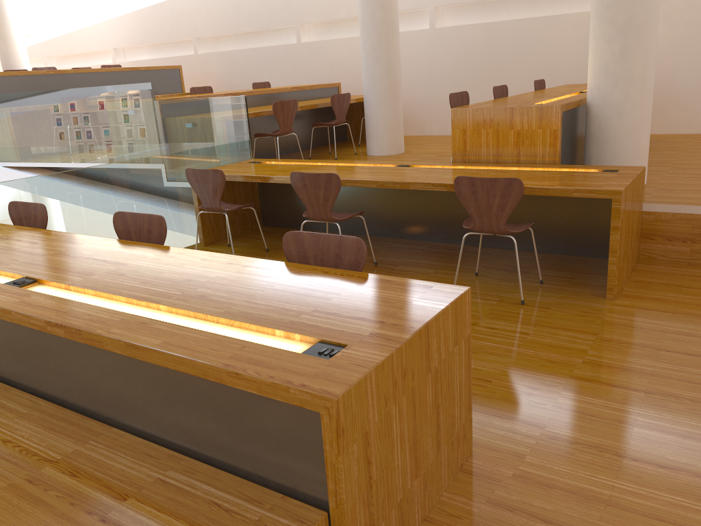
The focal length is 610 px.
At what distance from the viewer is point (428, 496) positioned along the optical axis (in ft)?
5.89

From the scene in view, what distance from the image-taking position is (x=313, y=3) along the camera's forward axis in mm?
8799

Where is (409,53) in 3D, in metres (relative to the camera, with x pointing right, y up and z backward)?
(0.80, 2.84, -8.22)

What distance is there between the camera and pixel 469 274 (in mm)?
3847

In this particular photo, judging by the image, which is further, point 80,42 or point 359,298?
point 80,42

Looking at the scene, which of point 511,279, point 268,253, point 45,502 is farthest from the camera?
point 268,253

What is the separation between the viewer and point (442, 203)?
4.49 m

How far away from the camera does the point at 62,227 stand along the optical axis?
4123 mm

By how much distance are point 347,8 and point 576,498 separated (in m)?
7.98

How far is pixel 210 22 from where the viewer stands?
32.6 feet

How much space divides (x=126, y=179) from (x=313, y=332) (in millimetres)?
3305

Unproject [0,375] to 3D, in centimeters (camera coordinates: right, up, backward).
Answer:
(-128, -41, -222)

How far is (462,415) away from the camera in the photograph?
1964mm

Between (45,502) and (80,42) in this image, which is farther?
(80,42)

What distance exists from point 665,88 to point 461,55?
2.46m

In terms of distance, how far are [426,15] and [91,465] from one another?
25.5 feet

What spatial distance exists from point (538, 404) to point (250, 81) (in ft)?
28.1

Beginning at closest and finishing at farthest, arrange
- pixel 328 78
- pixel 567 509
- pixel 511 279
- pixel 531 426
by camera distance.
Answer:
1. pixel 567 509
2. pixel 531 426
3. pixel 511 279
4. pixel 328 78

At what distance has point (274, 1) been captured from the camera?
30.0ft

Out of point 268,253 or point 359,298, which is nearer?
point 359,298

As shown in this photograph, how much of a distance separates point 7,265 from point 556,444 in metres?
2.27

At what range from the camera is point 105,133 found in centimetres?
621

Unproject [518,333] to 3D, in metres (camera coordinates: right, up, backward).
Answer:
(0.82, -0.35, -2.97)
